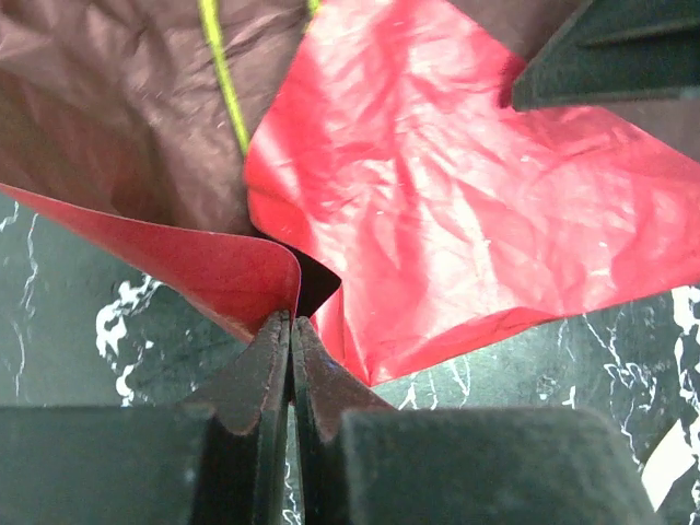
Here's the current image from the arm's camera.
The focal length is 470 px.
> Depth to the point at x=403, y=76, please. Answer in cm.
23.7 cm
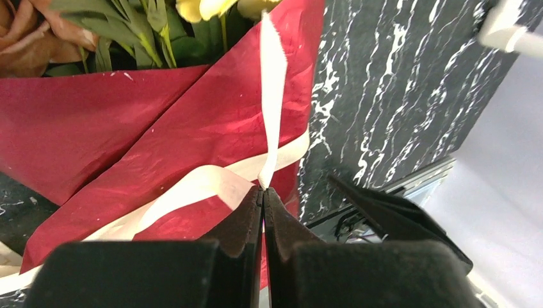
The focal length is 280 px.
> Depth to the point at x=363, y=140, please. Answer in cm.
42.5 cm
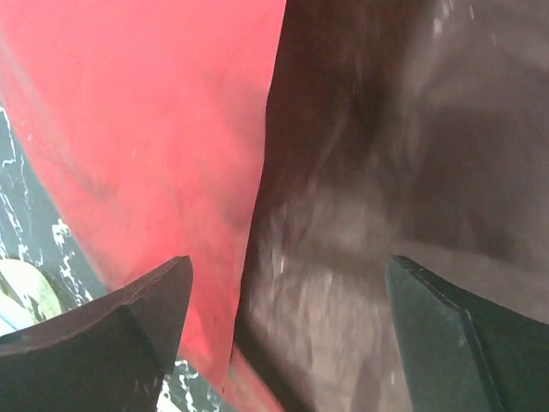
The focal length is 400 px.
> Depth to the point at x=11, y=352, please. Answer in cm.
6.2 cm
